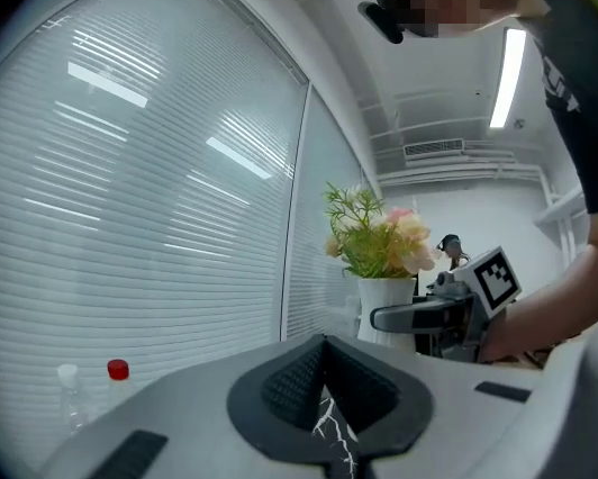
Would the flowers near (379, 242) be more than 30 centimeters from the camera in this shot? no
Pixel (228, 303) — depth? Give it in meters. 0.514
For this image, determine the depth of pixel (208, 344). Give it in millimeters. 438
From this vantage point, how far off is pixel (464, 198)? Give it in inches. 81.1
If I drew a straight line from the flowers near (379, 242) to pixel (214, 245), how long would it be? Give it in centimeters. 47.3
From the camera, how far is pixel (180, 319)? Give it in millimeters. 389
